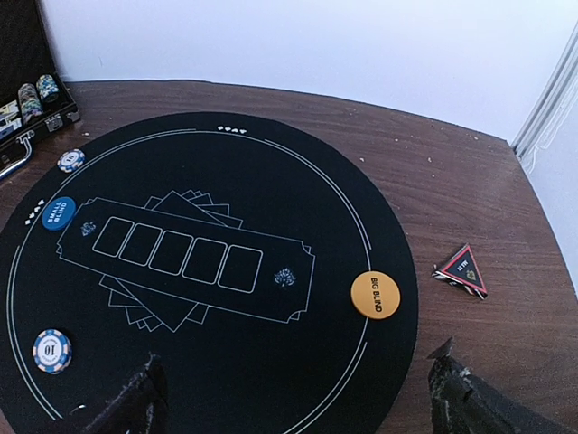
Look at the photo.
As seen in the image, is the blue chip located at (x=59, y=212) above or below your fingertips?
above

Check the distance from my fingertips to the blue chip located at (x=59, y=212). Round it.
0.34 metres

